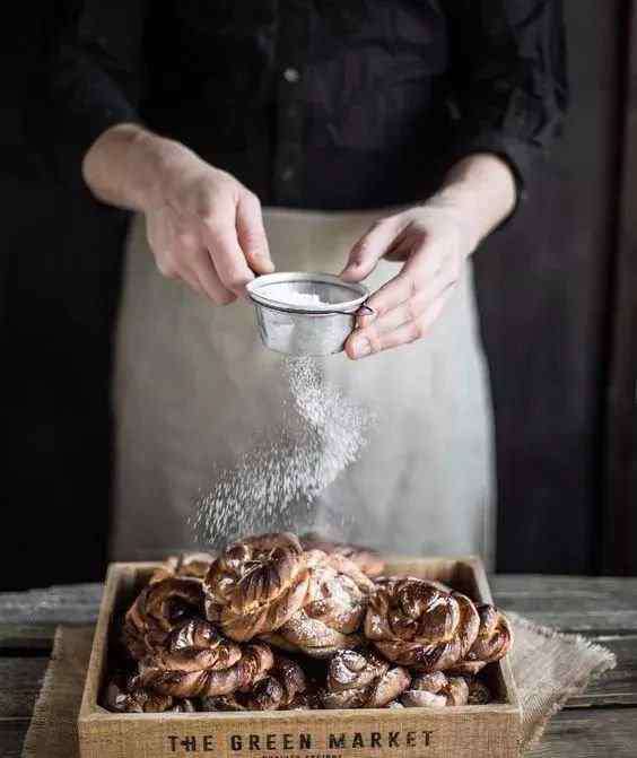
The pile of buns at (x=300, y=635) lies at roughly 122.8 cm from the camera.
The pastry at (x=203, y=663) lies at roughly 119.5 cm from the camera.
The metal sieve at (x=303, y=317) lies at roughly 127.0 cm from the camera.
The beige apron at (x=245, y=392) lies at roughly 174.7 cm from the camera.
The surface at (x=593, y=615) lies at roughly 144.8 cm from the camera.
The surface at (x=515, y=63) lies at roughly 165.5 cm from the camera.
